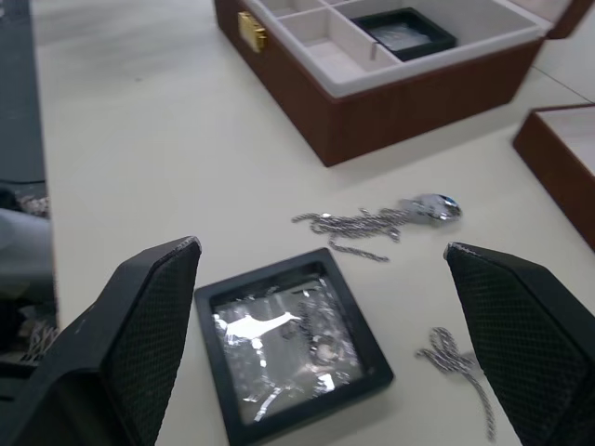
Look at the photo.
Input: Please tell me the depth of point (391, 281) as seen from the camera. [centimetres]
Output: 18.8 cm
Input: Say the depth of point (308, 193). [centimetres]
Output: 22.5 cm
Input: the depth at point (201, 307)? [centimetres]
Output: 16.3 cm
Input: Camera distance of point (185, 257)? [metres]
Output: 0.090 m
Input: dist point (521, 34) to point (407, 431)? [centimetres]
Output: 24.7 cm
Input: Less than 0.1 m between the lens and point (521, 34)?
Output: No
